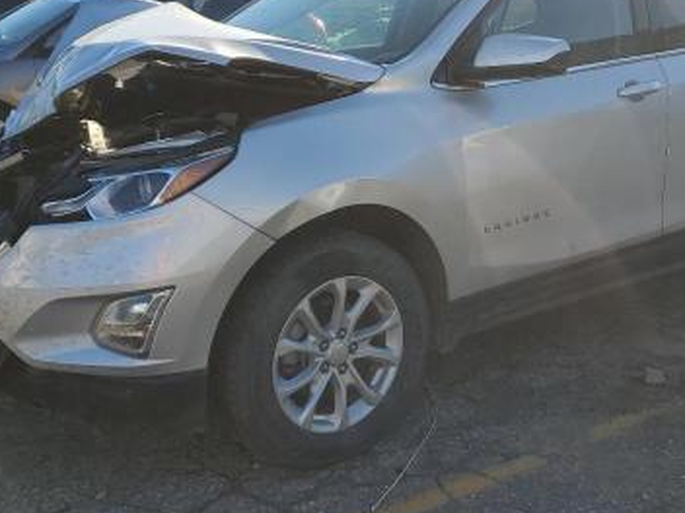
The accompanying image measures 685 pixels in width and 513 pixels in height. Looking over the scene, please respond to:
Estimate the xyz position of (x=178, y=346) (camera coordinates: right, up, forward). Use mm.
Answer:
(-476, -262, 2943)

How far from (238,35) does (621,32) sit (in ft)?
5.49

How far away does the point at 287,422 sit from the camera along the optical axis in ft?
10.4

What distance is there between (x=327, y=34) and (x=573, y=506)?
2006 millimetres

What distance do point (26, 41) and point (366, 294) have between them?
219 inches

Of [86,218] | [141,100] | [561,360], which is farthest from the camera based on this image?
[561,360]

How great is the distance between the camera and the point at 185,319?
293 cm

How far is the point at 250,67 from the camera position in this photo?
309 cm

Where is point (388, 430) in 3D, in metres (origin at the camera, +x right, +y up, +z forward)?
(0.16, -0.60, 3.45)

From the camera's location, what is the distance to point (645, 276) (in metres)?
4.20

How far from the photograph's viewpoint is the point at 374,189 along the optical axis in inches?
125

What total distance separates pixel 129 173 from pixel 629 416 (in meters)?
2.05

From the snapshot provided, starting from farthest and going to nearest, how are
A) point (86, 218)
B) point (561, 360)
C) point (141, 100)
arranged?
1. point (561, 360)
2. point (141, 100)
3. point (86, 218)

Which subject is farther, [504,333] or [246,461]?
[504,333]

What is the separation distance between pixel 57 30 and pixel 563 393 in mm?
5566

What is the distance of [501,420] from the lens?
371 centimetres

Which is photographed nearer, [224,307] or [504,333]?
[224,307]

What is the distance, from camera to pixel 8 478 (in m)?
3.36

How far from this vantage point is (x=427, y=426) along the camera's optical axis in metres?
3.67

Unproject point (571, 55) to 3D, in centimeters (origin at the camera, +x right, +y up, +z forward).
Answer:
(90, 79, 385)

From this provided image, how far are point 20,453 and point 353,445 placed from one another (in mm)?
1157

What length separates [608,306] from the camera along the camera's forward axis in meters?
4.95
